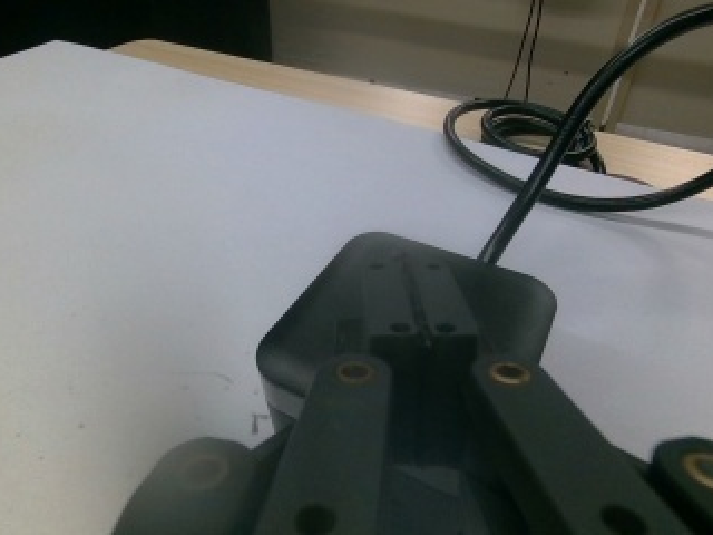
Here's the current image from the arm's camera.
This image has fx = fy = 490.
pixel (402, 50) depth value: 142 centimeters
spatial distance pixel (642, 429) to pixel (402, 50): 145 centimeters
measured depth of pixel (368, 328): 8 centimeters
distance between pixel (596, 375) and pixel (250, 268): 15 centimeters
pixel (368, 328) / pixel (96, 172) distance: 27 centimeters
